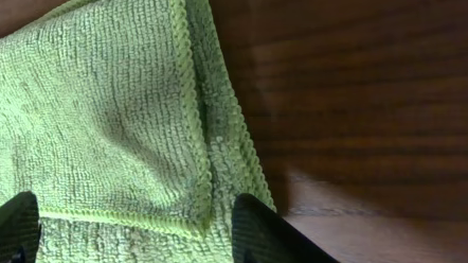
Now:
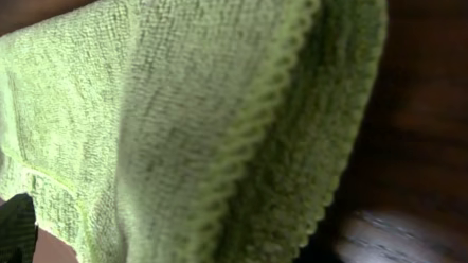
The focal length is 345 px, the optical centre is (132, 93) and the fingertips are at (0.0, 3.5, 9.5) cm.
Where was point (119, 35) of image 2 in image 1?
[29, 57]
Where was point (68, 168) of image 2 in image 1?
out of view
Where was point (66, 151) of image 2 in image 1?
out of view
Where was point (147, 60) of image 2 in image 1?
[87, 65]
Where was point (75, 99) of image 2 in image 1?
out of view
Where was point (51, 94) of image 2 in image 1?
out of view
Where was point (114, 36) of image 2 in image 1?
[26, 58]
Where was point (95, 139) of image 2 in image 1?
[26, 146]
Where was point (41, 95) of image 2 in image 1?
out of view
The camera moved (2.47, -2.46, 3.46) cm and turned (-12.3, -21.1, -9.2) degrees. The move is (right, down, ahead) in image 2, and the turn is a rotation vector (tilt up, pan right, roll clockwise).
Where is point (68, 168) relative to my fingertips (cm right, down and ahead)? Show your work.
Match in image 1: out of view, so can't triangulate
Estimated depth: about 15.5 cm
Right of the camera = (x - centre x) * depth / focal length = (68 - 132) * 15.5 / 345 = -2.9 cm
Down from the camera = (y - centre y) * depth / focal length = (168 - 93) * 15.5 / 345 = 3.4 cm
From the fingertips = (right, down, depth) - fingertips = (-2.9, 3.4, 15.5) - (0.0, 3.5, 9.5) = (-2.9, -0.1, 6.0) cm
Would closing now pinch that exact spot? no
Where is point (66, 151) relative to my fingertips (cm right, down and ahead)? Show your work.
Match in image 1: out of view, so can't triangulate
Estimated depth: about 15.5 cm
Right of the camera = (x - centre x) * depth / focal length = (66 - 132) * 15.5 / 345 = -3.0 cm
Down from the camera = (y - centre y) * depth / focal length = (151 - 93) * 15.5 / 345 = 2.6 cm
From the fingertips = (right, down, depth) - fingertips = (-3.0, 2.6, 15.5) - (0.0, 3.5, 9.5) = (-3.0, -0.9, 6.0) cm
Would closing now pinch that exact spot? no
